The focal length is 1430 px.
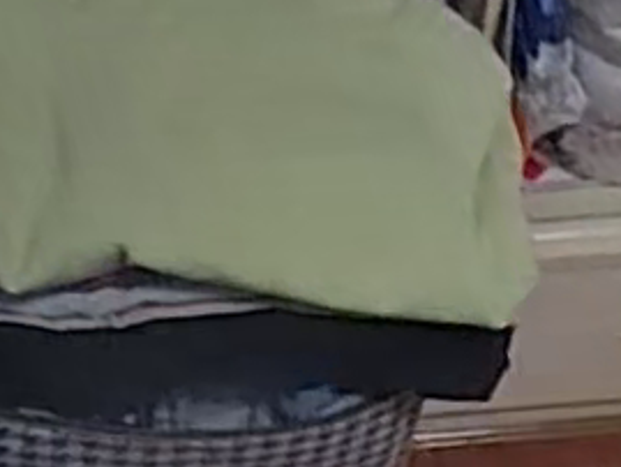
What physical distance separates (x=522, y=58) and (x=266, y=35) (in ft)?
1.125

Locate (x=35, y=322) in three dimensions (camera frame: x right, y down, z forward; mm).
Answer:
(-176, 57, 916)

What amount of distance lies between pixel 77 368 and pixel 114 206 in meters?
0.125

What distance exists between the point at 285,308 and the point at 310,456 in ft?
0.516

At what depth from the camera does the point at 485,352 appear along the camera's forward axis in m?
0.923

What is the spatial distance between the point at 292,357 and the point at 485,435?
27.25 inches

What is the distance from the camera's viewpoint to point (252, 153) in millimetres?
924

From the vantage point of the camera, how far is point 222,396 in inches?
38.56

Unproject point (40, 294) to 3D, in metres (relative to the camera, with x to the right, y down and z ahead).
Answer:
(-0.170, 0.039, 0.899)

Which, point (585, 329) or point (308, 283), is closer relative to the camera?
point (308, 283)

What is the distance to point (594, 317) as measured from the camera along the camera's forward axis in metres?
1.436

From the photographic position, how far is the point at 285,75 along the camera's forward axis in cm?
94.6

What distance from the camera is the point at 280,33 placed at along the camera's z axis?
97.3cm

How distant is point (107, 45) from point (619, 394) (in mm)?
793

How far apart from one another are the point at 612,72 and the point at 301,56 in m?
0.453

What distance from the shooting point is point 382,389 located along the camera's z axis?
961 millimetres

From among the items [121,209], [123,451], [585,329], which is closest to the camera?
[121,209]

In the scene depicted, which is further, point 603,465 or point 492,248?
point 603,465

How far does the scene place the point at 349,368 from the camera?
934 mm

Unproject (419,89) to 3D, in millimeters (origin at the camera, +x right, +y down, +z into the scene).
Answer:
(73, -96, 963)

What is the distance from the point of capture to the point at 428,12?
1.036 metres

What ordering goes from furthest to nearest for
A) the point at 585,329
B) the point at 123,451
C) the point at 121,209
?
the point at 585,329
the point at 123,451
the point at 121,209
